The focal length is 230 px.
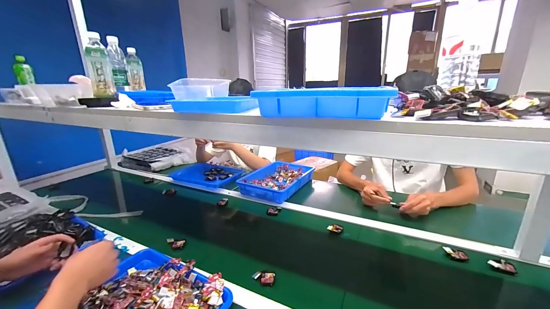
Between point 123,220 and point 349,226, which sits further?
point 123,220

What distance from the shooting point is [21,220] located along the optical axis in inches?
31.23

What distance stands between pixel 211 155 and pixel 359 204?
2.922 feet

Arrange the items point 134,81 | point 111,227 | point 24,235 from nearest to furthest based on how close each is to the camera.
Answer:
point 24,235 → point 134,81 → point 111,227

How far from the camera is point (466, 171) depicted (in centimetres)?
91.3

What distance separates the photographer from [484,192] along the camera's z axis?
7.134 feet

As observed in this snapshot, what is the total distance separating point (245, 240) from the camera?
1435 mm

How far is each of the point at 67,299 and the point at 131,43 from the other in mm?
1380

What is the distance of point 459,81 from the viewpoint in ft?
1.636

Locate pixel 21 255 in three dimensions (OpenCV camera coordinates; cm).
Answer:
(-58.1, 23.2, 53.3)

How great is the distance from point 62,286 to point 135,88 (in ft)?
2.474

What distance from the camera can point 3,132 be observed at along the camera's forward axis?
1.048 metres

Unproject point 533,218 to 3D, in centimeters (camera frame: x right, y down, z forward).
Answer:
(65.3, 16.3, 58.7)

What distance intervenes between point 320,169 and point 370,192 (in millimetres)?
1671

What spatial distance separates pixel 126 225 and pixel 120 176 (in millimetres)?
308

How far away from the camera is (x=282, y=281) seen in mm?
567

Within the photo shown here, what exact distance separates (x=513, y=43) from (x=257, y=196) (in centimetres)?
258.9

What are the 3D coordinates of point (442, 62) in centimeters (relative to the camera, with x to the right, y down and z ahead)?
(38.9, -21.3, 53.8)

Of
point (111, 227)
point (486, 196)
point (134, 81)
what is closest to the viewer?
point (134, 81)

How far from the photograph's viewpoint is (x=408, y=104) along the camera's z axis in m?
0.371

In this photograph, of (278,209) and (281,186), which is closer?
(278,209)

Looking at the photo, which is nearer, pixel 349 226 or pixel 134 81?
pixel 349 226

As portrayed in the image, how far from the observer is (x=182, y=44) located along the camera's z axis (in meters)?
2.105
